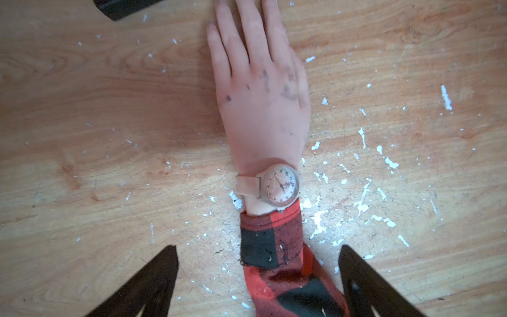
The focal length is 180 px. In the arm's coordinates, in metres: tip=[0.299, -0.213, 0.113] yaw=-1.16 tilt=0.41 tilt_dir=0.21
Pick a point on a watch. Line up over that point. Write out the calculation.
Watch: pixel (273, 186)
Going straight down, the gripper lands at: (251, 213)
Error right in the picture: about 0.016 m
Error up in the picture: about 0.024 m
Picture right, in the arm's axes = (cos(yaw), sin(yaw)) = (cos(-1.16), sin(-1.16)) = (0.399, -0.917)
Picture up, in the arm's axes = (-sin(yaw), cos(yaw)) = (0.917, 0.399)
Move = error right * picture right + error up * picture up = 0.016 * (0.399, -0.917) + 0.024 * (0.917, 0.399) = (0.028, -0.005) m
Target = tip + move = (0.299, -0.213) + (0.028, -0.005) = (0.327, -0.218) m
Length of the move = sqrt(0.028^2 + (-0.005)^2) = 0.028 m
Lined up before the move (within 0.02 m)? 0.028 >= 0.02, so no
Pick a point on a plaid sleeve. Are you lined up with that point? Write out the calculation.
Plaid sleeve: pixel (291, 286)
Going straight down, the gripper lands at: (251, 213)
Error right in the picture: about 0.030 m
Error up in the picture: about -0.053 m
Picture right, in the arm's axes = (cos(yaw), sin(yaw)) = (cos(-1.16), sin(-1.16)) = (0.399, -0.917)
Picture up, in the arm's axes = (-sin(yaw), cos(yaw)) = (0.917, 0.399)
Move = error right * picture right + error up * picture up = 0.030 * (0.399, -0.917) + (-0.053) * (0.917, 0.399) = (-0.037, -0.049) m
Target = tip + move = (0.299, -0.213) + (-0.037, -0.049) = (0.262, -0.262) m
Length of the move = sqrt((-0.037)^2 + (-0.049)^2) = 0.061 m
Lined up (within 0.02 m)? 0.061 >= 0.02, so no
